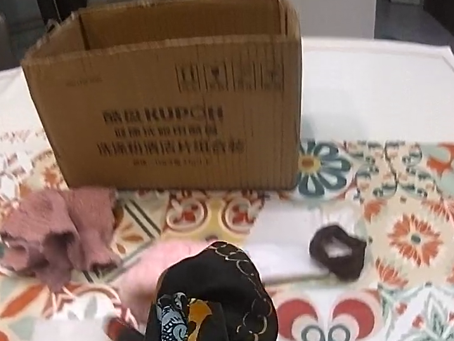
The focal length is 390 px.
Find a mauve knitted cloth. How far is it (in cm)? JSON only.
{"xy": [56, 232], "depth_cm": 29.3}
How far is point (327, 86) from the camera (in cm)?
48.3
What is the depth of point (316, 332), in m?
0.258
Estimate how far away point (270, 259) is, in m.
0.301
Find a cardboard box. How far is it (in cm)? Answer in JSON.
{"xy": [182, 91], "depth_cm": 29.2}
